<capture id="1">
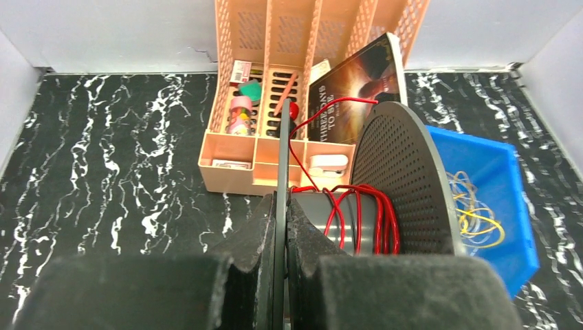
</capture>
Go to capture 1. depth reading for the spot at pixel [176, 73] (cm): 66.7
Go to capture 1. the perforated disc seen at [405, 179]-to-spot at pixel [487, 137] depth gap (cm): 49.1
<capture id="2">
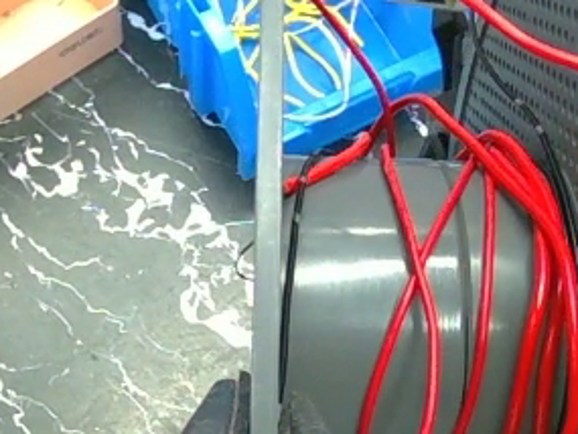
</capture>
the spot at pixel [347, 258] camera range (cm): 17.2
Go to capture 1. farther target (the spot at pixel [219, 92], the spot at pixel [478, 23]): spot at pixel [478, 23]
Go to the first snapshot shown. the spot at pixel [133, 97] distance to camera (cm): 61.5
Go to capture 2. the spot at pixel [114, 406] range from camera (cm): 48.7
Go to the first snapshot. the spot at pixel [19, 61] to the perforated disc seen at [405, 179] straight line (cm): 78.6
